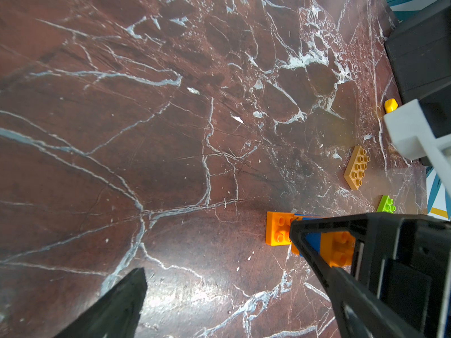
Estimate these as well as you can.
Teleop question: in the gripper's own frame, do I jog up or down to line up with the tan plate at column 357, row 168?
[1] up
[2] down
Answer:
[2]
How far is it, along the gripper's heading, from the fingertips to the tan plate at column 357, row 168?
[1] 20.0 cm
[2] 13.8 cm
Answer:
[1]
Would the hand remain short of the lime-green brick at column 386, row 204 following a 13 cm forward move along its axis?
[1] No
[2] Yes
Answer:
[2]
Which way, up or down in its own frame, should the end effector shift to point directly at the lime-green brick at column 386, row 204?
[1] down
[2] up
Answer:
[1]
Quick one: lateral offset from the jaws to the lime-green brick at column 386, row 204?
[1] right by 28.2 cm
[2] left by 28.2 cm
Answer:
[1]
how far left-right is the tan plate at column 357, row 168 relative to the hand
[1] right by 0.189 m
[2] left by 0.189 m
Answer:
[1]
